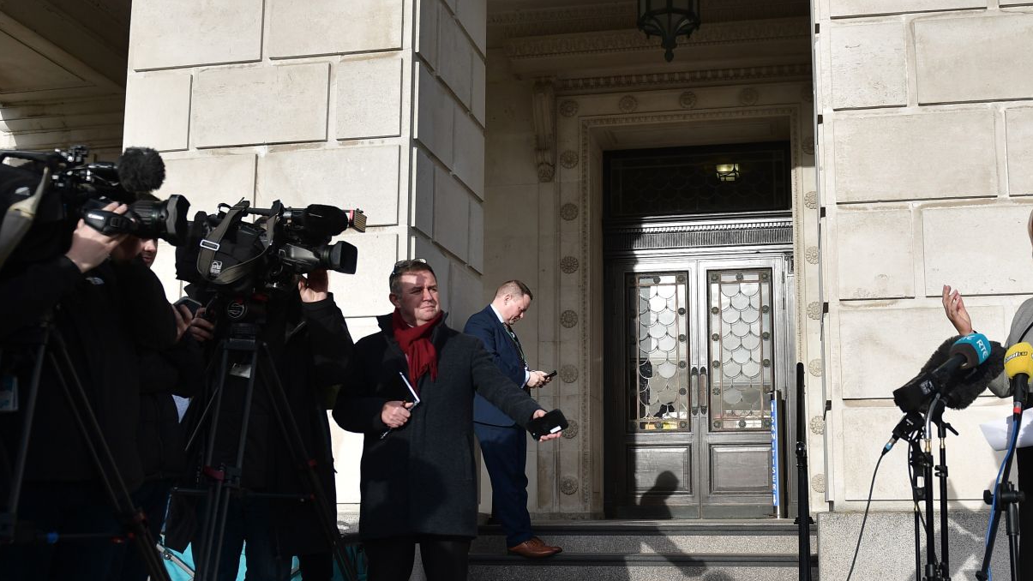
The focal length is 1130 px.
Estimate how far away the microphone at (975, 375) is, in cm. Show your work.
Edge pixels: (1005, 347), (949, 407)
True size across the view ≈ 22.1 cm
Size in pixels = √((1005 - 949)² + (407 - 347)²) = 82 px
Depth = focal length × true size / size in pixels = 1130 × 22.1 / 82 = 304.5 cm
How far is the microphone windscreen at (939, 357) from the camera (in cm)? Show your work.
Edge pixels: (894, 399), (958, 336)
True size across the view ≈ 23.5 cm
Size in pixels = √((958 - 894)² + (399 - 336)²) = 90 px
Depth = focal length × true size / size in pixels = 1130 × 23.5 / 90 = 295.1 cm
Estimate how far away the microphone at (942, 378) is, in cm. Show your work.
Edge pixels: (903, 412), (983, 334)
True size across the view ≈ 29.4 cm
Size in pixels = √((983 - 903)² + (412 - 334)²) = 112 px
Depth = focal length × true size / size in pixels = 1130 × 29.4 / 112 = 296.6 cm
